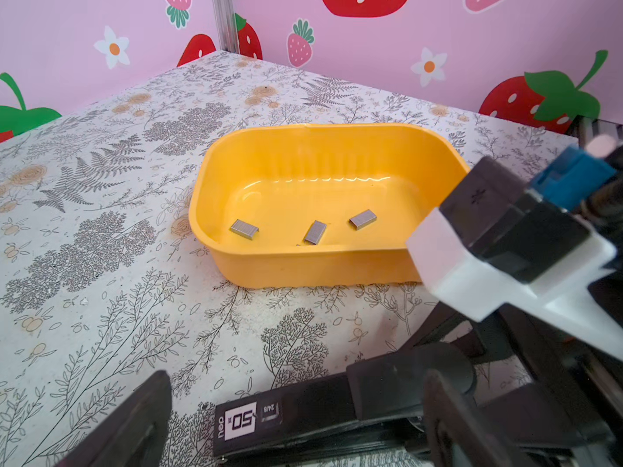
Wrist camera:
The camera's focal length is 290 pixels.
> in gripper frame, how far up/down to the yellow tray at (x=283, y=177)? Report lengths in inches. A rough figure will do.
1 inch down.
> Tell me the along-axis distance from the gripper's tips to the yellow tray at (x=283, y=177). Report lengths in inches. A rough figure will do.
Roughly 11 inches.
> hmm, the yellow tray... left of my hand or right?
left
